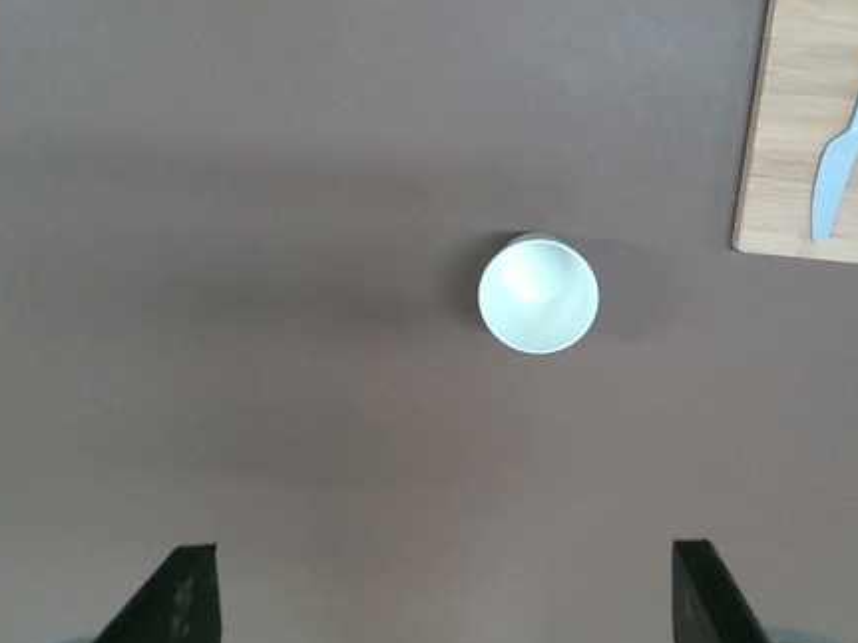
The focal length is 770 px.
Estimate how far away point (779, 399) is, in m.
0.589
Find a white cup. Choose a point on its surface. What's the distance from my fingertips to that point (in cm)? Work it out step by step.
Where the fingertips would meet: pixel (445, 554), depth ≈ 16.4 cm
White cup: pixel (538, 289), depth ≈ 55.5 cm
Ahead = object depth − fingertip depth = 55.5 − 16.4 = 39.1 cm
Right of the fingertips ≈ 4.1 cm
Down from the fingertips ≈ -4.8 cm
Total distance = √(ahead² + right² + down²) = √(39.1² + 4.1² + (-4.8)²) = 39.6 cm
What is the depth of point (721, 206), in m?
0.558
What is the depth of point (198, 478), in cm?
61.9
